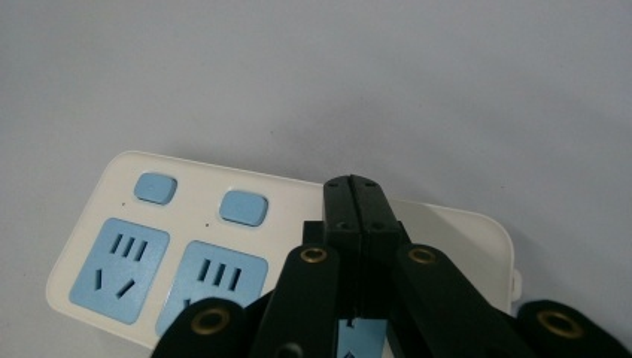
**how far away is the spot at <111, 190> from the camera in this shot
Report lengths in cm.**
The spot at <111, 190> sits about 14.0 cm away.

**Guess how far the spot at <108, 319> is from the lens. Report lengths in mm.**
Somewhere near 118 mm.

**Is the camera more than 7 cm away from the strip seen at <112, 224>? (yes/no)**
yes

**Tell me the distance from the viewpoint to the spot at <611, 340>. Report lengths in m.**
The camera is 0.051 m from the spot at <611, 340>.

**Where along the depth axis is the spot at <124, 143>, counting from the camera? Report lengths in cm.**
It's 18.9 cm away.

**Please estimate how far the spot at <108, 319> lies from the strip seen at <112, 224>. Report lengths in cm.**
Around 3.7 cm.

